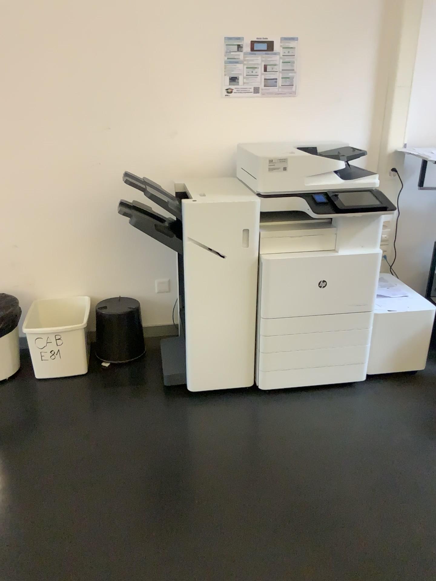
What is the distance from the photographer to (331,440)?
216cm

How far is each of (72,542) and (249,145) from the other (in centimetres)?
187

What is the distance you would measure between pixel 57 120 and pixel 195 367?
1465 mm

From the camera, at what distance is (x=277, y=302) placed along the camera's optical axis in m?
2.28

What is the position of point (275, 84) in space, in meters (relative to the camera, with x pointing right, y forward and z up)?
(0.32, 2.65, 1.10)

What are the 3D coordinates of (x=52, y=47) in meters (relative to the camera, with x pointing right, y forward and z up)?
(-0.81, 2.39, 1.17)

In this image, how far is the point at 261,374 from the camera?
2.45 meters

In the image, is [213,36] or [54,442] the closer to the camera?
[54,442]

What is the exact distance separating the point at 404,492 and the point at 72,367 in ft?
5.67

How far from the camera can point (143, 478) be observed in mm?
1938

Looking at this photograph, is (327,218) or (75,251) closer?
(327,218)

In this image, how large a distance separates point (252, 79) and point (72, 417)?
198cm

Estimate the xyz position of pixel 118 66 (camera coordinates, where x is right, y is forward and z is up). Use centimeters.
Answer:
(-51, 247, 112)

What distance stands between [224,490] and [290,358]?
77 cm

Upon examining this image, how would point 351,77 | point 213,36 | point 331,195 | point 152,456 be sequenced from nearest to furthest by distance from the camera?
point 152,456, point 331,195, point 213,36, point 351,77

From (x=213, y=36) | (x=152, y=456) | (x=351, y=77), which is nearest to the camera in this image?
(x=152, y=456)

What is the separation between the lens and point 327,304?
2.33 meters

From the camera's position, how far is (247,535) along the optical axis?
1.69 metres

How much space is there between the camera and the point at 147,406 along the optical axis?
239 centimetres

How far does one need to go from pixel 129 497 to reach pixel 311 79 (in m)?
2.29

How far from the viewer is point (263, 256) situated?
220 cm

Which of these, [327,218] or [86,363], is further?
[86,363]

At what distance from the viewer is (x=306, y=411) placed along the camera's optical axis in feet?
7.75
